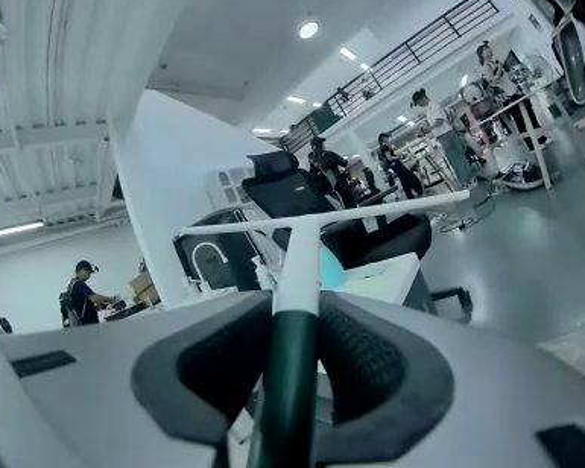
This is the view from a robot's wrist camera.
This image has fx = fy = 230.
From the viewpoint of this photo, point (183, 251) is 1.97 m away.
The Euclidean distance from the squeegee seen at (297, 256) to point (183, 251) measures 2.08 m.
Of point (137, 148) and the squeegee seen at (297, 256), the shallower in depth is the squeegee seen at (297, 256).
